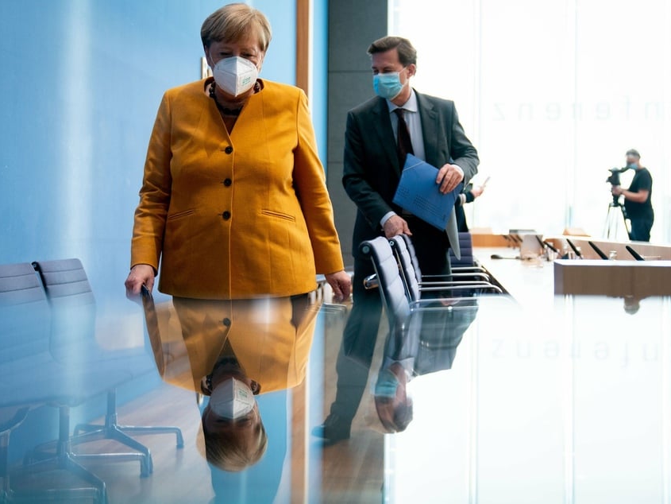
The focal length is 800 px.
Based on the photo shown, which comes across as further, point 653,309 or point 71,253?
point 71,253

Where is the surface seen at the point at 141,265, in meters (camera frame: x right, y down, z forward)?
(-0.40, 0.03, 1.64)

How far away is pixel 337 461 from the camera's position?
1.44 feet

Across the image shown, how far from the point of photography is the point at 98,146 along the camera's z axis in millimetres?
3537

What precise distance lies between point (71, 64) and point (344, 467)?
3198 millimetres

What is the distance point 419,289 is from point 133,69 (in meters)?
2.10

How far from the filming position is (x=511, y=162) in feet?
34.1

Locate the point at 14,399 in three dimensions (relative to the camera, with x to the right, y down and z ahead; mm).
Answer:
(-244, 112, 601)

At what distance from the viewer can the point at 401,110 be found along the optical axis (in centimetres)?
270

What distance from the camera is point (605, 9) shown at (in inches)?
410

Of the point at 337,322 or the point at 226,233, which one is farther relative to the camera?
the point at 226,233

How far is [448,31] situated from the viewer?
10.5 meters

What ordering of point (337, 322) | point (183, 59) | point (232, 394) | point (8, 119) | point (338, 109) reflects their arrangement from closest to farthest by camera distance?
1. point (232, 394)
2. point (337, 322)
3. point (8, 119)
4. point (183, 59)
5. point (338, 109)

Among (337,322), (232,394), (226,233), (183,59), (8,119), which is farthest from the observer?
(183,59)

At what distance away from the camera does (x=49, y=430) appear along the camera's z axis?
0.49 m

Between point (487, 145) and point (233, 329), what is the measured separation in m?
9.74

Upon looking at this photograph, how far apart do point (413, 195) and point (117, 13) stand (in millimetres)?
2009

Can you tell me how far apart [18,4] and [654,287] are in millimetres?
2490

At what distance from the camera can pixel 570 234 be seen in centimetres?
993

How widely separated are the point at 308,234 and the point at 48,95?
1833 millimetres

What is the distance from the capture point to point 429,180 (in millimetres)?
2417

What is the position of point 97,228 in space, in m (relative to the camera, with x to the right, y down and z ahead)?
(-1.06, -0.10, 3.52)

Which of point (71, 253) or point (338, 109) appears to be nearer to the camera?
point (71, 253)
